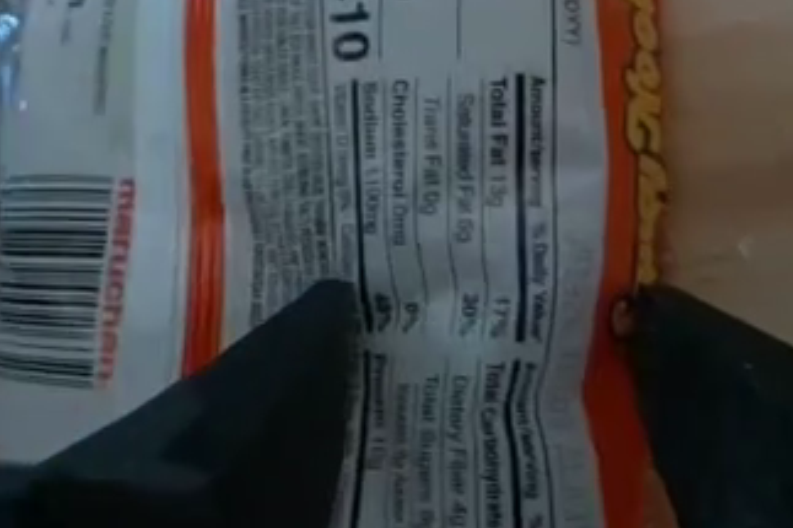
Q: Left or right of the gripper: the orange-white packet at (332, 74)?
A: The orange-white packet at (332, 74) is positioned to the gripper's left.
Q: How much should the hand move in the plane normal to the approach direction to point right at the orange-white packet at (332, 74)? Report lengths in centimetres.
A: To center the orange-white packet at (332, 74) on the tool axis, the gripper moves 2.3 cm left and 3.2 cm up.
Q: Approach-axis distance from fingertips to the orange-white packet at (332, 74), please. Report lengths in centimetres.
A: The axial distance from the jaws to the orange-white packet at (332, 74) is 1.1 cm.
